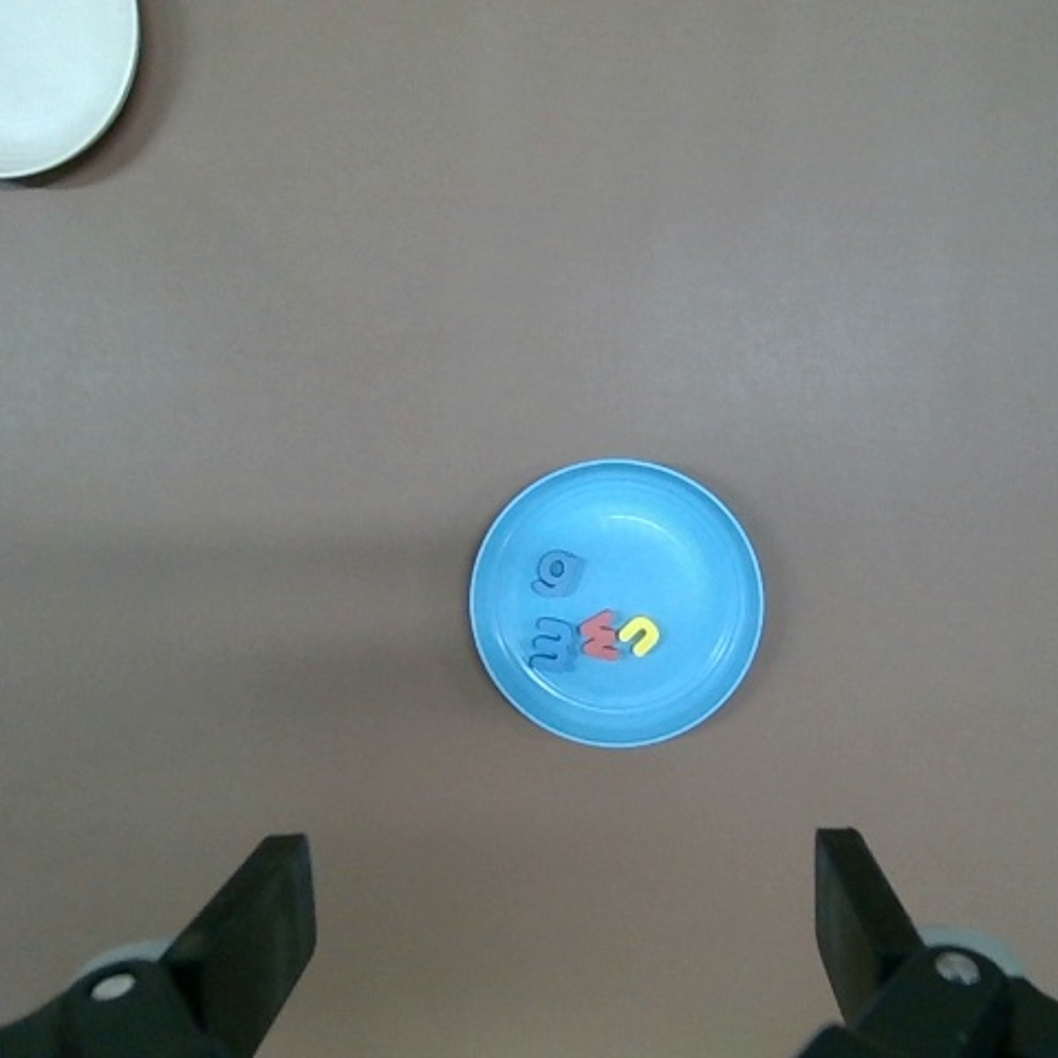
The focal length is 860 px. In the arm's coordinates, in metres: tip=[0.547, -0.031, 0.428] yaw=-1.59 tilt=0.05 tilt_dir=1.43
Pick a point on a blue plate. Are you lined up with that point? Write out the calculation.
Blue plate: pixel (613, 585)
Going straight down, the gripper lands at: (629, 551)
Gap right in the picture ≈ -0.011 m
Gap up in the picture ≈ -0.023 m
Picture right, in the arm's axes = (cos(yaw), sin(yaw)) = (cos(-1.59), sin(-1.59)) = (-0.019, -1.000)
Picture up, in the arm's axes = (-sin(yaw), cos(yaw)) = (1.000, -0.019)
Move = gap right · picture right + gap up · picture up = -0.011 · (-0.019, -1.000) + (-0.023) · (1.000, -0.019) = (-0.023, 0.011) m
Goal = tip + move = (0.547, -0.031) + (-0.023, 0.011) = (0.524, -0.020) m
Distance to move = √((-0.023)² + 0.011²) = 0.025 m
Lined up (within 0.02 m)? 0.025 ≥ 0.02, so no
